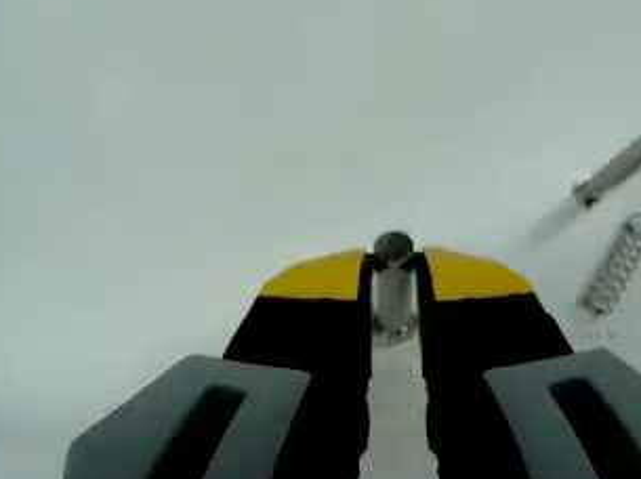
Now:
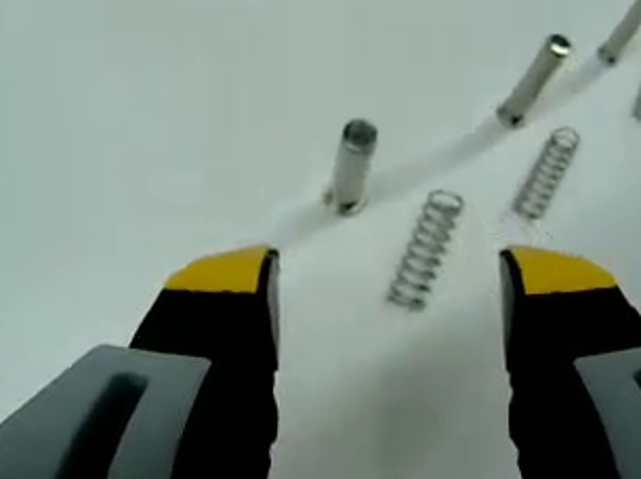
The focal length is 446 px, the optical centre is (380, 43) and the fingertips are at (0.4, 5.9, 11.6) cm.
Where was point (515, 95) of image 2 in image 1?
[597, 179]
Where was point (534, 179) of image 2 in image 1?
[606, 270]
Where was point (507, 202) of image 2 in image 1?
[575, 295]
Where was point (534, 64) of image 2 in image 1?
[624, 152]
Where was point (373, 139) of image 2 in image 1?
[411, 256]
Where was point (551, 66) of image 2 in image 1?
out of view
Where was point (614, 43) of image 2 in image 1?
out of view
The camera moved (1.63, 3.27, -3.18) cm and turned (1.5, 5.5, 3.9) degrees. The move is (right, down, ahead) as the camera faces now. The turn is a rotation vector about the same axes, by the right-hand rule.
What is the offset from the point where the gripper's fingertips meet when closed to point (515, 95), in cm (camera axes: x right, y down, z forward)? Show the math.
In image 1: (597, 179)
Lens distortion: too large to triangulate
Depth ≈ 21.5 cm
Right of the camera ≈ 6.7 cm
Down from the camera ≈ 2.6 cm
From the fingertips = (right, down, depth) - fingertips = (6.7, 2.6, 21.5) - (0.4, 5.9, 11.6) = (6.3, -3.3, 9.9) cm
Between the fingers? no
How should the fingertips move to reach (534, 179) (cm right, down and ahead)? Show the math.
In image 1: (606, 270)
Lens distortion: too large to triangulate
Depth ≈ 19.9 cm
Right of the camera ≈ 7.4 cm
Down from the camera ≈ 6.6 cm
From the fingertips = (right, down, depth) - fingertips = (7.4, 6.6, 19.9) - (0.4, 5.9, 11.6) = (7.0, 0.7, 8.3) cm
Between the fingers? no
